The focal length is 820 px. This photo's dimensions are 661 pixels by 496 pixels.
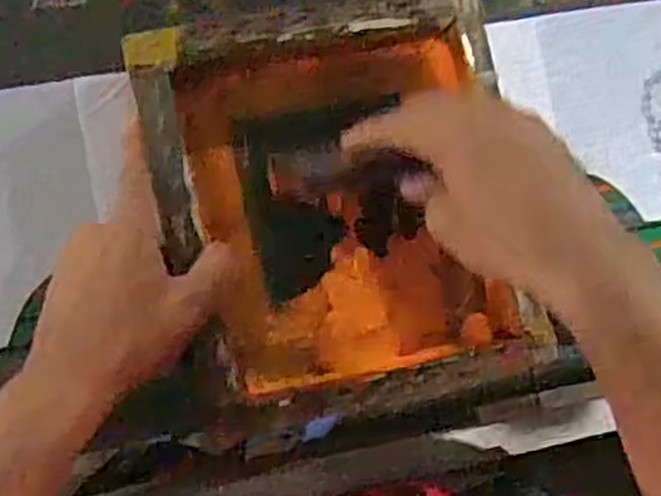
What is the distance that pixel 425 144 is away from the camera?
1.369 feet

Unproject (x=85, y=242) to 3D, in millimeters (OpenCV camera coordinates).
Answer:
(-134, -3, 450)

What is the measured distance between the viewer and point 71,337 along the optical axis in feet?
1.433

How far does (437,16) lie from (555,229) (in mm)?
194

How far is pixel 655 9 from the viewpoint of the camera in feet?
1.954

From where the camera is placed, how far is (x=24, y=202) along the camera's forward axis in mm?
507

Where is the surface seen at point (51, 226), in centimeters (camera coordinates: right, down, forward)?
(-17.2, -1.3, 50.7)

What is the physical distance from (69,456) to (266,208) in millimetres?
192

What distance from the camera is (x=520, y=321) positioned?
0.512 m

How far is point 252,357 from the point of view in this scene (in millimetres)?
521

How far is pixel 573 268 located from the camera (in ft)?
1.245

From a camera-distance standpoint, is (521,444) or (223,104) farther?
(521,444)

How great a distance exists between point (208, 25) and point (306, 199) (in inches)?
4.78

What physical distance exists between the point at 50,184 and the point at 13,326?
9.0 centimetres

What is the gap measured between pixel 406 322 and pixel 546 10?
239mm

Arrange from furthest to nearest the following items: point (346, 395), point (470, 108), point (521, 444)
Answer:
point (521, 444)
point (346, 395)
point (470, 108)

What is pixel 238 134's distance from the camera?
51.2 cm

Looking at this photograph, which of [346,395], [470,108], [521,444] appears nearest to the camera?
[470,108]

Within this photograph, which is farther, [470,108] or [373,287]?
[373,287]

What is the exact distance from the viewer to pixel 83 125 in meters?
0.511

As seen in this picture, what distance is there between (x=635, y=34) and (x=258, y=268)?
1.043ft

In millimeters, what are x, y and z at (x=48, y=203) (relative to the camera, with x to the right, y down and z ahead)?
(-174, -27, 507)

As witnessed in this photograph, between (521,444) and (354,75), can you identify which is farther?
(521,444)
